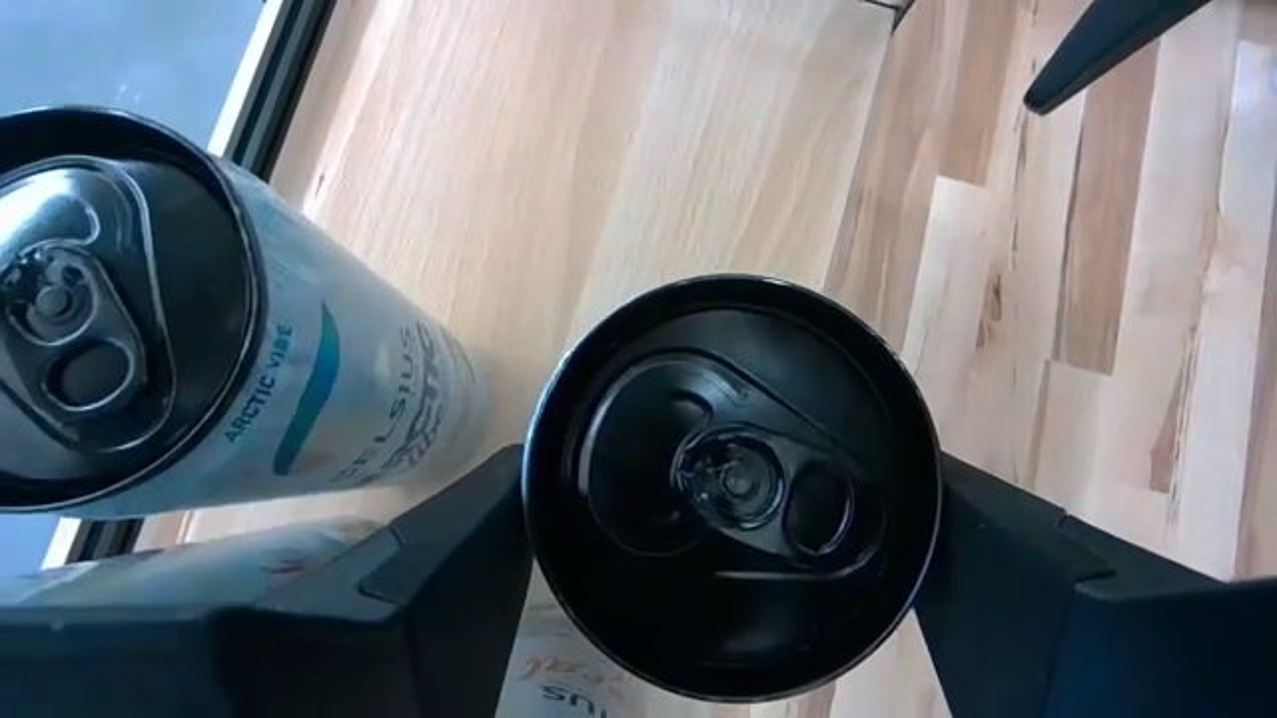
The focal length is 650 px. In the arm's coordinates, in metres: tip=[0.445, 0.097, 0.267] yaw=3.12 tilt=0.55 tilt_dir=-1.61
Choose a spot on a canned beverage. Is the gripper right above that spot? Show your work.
Canned beverage: at (228, 375)
Going straight down, the gripper lands at: (702, 477)
Gap right in the picture ~ -0.065 m
Gap up in the picture ~ 0.013 m
Picture right, in the arm's axes = (cos(yaw), sin(yaw)) = (cos(3.12), sin(3.12)) = (-1.000, 0.022)
Picture up, in the arm's axes = (-sin(yaw), cos(yaw)) = (-0.022, -1.000)
Move = gap right * picture right + gap up * picture up = -0.065 * (-1.000, 0.022) + 0.013 * (-0.022, -1.000) = (0.065, -0.014) m
Target = tip + move = (0.445, 0.097) + (0.065, -0.014) = (0.510, 0.083) m
Length of the move = sqrt(0.065**2 + (-0.014)**2) = 0.066 m
Lined up (within 0.02 m)? 0.066 >= 0.02, so no
